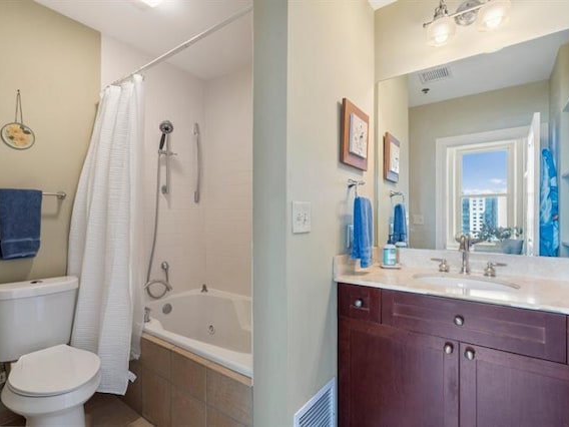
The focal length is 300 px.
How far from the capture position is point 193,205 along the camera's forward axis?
2762mm

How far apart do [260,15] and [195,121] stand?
169cm

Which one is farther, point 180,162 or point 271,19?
point 180,162

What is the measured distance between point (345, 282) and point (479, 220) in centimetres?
85

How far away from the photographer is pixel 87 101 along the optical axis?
208 cm

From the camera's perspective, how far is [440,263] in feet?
5.72

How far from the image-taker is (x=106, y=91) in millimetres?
1994

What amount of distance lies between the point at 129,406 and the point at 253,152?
1.78 m

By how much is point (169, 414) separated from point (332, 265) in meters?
1.20

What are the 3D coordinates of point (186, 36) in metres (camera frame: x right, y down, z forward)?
(-0.72, -1.30, 2.22)

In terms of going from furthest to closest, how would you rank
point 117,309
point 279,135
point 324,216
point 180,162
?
point 180,162
point 117,309
point 324,216
point 279,135

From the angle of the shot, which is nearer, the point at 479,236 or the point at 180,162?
the point at 479,236

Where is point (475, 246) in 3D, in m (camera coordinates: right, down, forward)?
(1.06, 0.18, 1.66)

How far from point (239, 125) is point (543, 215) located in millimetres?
2146

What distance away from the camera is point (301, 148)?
1.25 metres

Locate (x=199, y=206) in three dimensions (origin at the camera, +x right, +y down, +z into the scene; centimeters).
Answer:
(-79, -6, 281)

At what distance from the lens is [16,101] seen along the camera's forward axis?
1.78 metres

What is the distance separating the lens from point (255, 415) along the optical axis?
1.30 m

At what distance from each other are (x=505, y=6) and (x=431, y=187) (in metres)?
0.97

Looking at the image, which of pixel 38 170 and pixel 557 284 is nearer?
pixel 557 284

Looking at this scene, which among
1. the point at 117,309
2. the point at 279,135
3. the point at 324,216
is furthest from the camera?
the point at 117,309

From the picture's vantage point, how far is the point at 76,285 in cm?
181

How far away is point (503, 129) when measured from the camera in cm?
160
